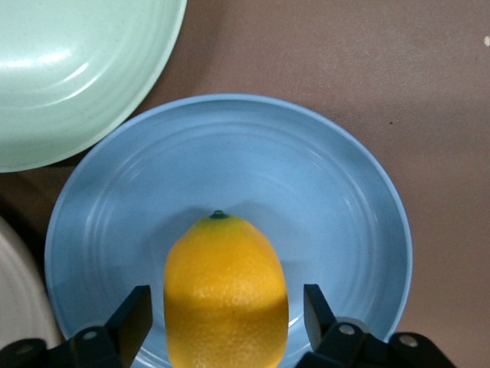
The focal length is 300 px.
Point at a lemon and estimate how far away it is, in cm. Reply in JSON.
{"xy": [225, 293], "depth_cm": 12.5}
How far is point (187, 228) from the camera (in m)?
0.17
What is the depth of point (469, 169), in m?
0.17
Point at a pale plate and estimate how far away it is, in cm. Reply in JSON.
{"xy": [82, 61], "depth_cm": 14.3}
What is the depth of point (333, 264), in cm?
17.4
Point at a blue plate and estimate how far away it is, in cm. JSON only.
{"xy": [261, 159], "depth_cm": 16.0}
